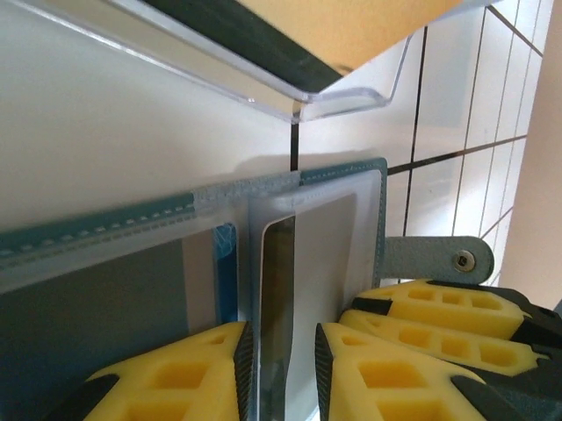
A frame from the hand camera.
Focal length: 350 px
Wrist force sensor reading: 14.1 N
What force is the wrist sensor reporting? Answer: The wrist sensor is reporting a force of 14.1 N.
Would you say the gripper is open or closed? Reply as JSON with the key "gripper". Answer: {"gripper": "open"}
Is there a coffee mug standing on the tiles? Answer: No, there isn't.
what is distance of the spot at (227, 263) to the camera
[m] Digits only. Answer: 0.09
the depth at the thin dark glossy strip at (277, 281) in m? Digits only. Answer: 0.10
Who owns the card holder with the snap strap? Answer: The photo can't show who owns it, so I can't tell.
